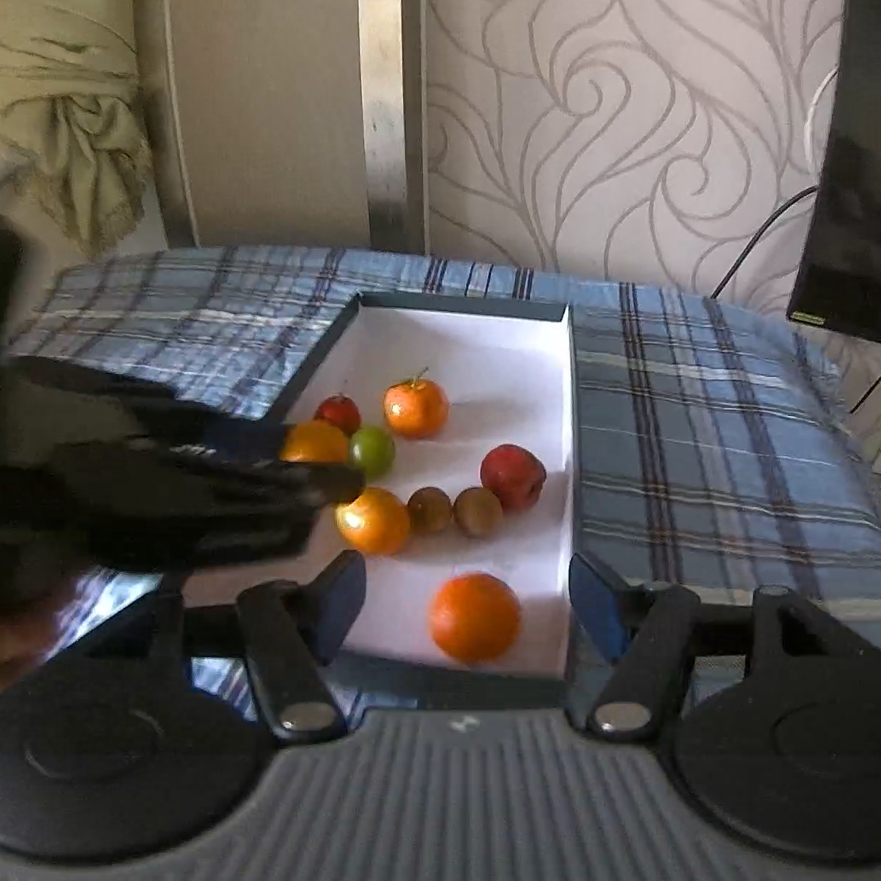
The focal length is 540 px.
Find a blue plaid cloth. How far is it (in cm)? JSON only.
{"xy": [712, 435], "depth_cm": 34.4}
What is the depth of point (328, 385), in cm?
35.8
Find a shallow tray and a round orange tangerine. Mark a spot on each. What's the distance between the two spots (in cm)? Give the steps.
Shallow tray: pixel (553, 349), depth ≈ 40.2 cm
Round orange tangerine: pixel (475, 617), depth ≈ 20.1 cm
Offset across the image ≈ 14.9 cm
Depth offset = 40.2 − 20.1 = 20.1 cm
Distance = √(offset across the image² + depth offset²) = √(14.9² + 20.1²) = 25.0 cm
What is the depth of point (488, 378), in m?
0.384
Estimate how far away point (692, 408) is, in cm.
36.7
